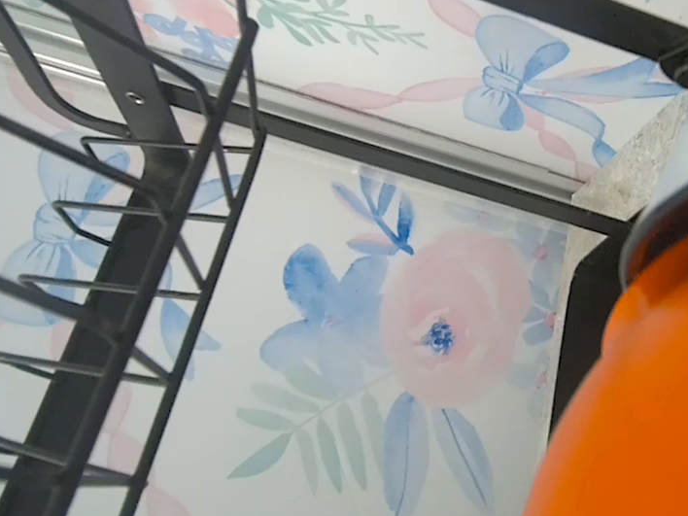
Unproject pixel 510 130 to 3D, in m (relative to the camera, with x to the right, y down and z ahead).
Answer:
(0.135, -0.097, 0.514)

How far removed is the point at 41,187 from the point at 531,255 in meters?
0.392

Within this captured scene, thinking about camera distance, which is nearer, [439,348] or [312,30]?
[312,30]

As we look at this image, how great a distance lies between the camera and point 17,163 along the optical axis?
0.580 meters

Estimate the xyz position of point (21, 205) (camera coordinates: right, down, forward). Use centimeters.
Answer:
(-23.1, -4.1, 57.2)

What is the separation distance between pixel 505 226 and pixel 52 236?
1.162 ft

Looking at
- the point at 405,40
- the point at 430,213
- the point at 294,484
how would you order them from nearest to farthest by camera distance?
the point at 405,40
the point at 294,484
the point at 430,213

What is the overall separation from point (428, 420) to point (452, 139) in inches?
8.68

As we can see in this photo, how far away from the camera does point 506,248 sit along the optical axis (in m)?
0.574

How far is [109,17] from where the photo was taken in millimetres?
187

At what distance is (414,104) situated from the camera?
0.525m

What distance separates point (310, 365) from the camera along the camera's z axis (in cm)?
55.0

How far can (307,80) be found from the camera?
0.542 m

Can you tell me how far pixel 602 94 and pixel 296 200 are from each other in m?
0.272

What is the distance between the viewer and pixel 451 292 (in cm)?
56.5

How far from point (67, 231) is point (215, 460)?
7.79 inches

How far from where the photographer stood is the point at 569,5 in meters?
0.125

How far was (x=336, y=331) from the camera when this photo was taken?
0.556 m

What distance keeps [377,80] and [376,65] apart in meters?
0.019

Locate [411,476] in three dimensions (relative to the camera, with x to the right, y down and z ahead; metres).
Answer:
(0.057, 0.159, 0.531)

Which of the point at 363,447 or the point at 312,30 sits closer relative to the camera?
the point at 312,30

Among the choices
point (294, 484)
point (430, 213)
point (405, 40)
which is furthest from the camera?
point (430, 213)
